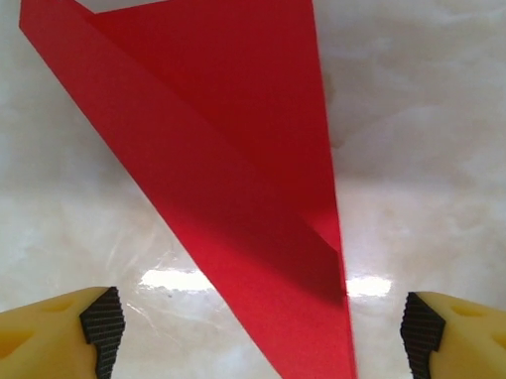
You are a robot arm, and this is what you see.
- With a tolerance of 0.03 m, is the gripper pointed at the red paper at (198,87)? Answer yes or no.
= No.
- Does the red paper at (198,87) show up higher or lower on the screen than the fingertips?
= Higher.
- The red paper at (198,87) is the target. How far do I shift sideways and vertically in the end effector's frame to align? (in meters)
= left 0.019 and up 0.041
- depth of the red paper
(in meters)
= 0.118
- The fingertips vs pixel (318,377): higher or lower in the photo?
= Higher.
